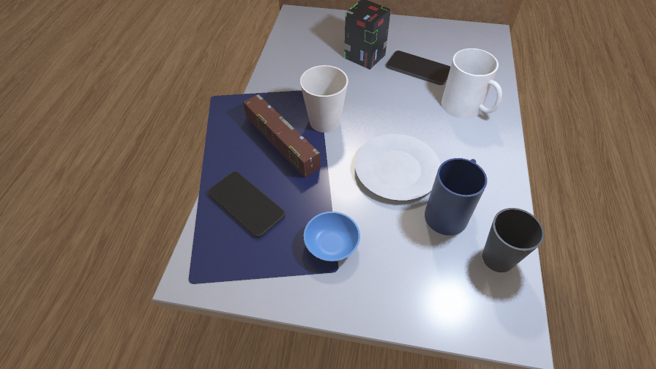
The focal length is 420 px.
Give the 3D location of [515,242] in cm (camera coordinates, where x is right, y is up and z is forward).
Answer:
(30.0, -9.3, 67.5)

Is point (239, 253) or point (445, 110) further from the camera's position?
point (445, 110)

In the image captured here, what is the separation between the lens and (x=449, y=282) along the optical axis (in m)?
0.667

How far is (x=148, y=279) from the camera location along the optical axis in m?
1.408

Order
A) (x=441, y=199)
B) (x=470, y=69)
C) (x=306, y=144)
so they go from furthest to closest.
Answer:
(x=470, y=69) > (x=306, y=144) > (x=441, y=199)

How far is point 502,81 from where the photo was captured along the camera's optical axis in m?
0.954

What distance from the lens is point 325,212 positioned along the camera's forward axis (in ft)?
2.345

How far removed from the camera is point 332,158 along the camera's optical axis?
2.700 feet

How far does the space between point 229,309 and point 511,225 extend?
45.5cm

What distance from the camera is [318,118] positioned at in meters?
0.829

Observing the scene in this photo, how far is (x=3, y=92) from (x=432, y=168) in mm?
2118

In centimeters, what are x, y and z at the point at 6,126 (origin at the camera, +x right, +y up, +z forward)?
(-139.8, 25.4, 184.2)

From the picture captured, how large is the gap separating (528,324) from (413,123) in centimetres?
43.5

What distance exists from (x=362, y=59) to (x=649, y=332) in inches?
47.40

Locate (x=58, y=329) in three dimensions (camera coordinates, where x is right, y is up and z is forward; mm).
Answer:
(-837, -448, 1311)

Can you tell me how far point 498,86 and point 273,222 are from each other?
0.494m

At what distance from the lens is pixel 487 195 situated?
0.767m

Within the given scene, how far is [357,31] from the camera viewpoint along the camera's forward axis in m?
0.929

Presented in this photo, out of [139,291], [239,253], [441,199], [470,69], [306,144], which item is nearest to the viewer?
[441,199]

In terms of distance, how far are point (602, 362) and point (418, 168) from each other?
94.5 cm

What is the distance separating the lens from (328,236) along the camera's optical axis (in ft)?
2.343

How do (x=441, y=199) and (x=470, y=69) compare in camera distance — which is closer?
(x=441, y=199)

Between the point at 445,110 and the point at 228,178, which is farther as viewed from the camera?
the point at 445,110
